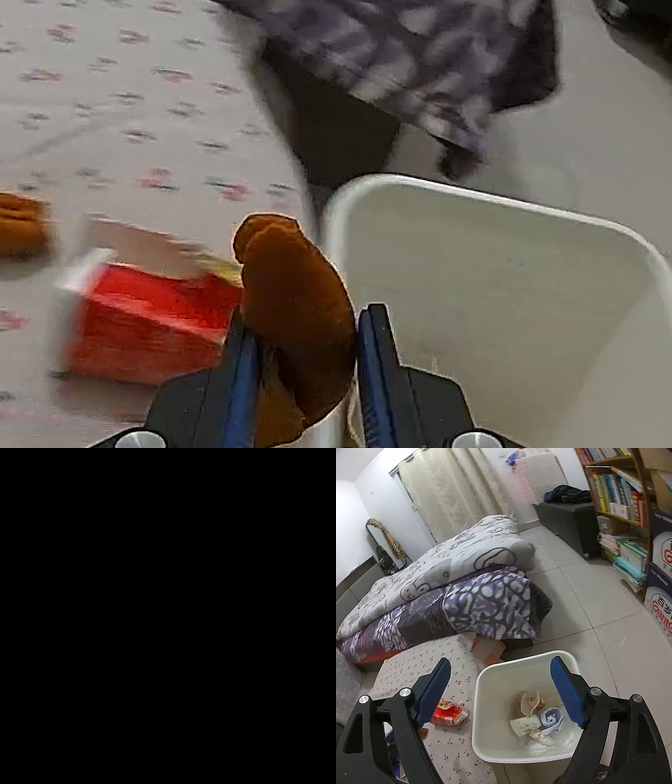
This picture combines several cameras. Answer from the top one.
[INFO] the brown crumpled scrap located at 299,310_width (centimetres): 1.8
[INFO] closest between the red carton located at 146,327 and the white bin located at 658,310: red carton
